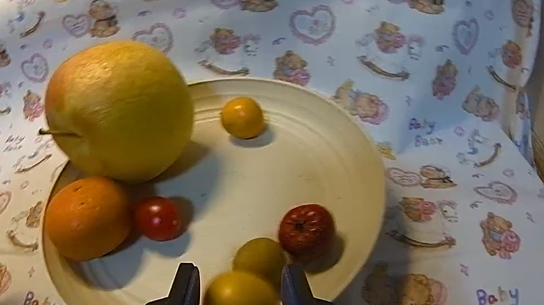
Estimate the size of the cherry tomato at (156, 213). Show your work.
Real size ≈ 2.3 cm
Edge pixels: (155, 197), (159, 241)
Size in the image = √((159 − 155)² + (241 − 197)²) = 44 px
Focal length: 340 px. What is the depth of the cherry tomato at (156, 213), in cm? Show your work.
Distance from the camera = focal length × real size ÷ size in the image = 340 × 2.3 ÷ 44 = 17.8 cm
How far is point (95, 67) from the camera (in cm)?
15.3
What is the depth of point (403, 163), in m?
0.242
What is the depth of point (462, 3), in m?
0.195
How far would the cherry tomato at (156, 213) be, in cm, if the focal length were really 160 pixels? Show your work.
Distance from the camera = focal length × real size ÷ size in the image = 160 × 2.3 ÷ 44 = 8.4 cm
